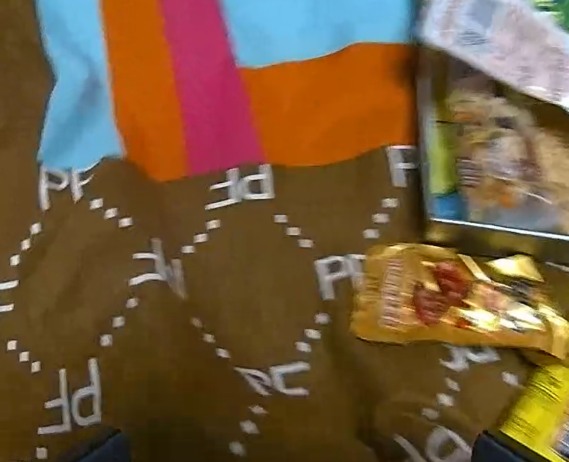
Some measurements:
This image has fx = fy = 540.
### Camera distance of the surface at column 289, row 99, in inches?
About 12.3 in

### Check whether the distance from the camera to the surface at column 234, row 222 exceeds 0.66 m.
No

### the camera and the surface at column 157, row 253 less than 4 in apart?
No

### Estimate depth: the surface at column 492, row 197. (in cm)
About 25.1 cm

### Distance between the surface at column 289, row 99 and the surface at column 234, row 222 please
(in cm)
About 9.1 cm

